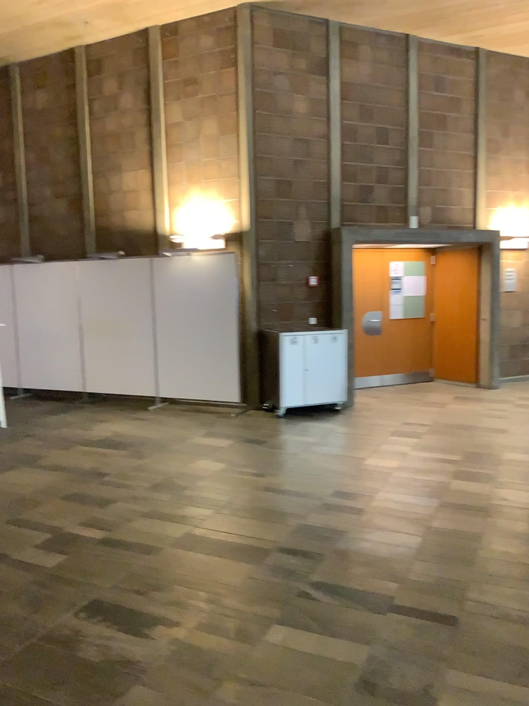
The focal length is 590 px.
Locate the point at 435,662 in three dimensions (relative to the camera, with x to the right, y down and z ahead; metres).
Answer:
(0.68, 1.24, 2.35)

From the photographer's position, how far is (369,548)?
337cm

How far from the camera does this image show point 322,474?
472 cm

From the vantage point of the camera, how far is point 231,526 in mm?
3721

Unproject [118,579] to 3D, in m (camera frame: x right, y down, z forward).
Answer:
(-0.77, 1.19, 3.08)

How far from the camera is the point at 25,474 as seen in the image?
490 cm

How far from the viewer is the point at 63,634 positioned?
2604 millimetres

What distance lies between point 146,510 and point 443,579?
201 centimetres

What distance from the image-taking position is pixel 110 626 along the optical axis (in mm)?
2650

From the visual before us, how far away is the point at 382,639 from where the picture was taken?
8.21ft

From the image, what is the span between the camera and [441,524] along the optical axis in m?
3.68

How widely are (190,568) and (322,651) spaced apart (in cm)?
98

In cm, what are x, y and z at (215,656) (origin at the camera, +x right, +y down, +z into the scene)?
(-21, 125, 241)

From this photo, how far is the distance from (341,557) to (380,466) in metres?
1.70

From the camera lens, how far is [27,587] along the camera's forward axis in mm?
3020
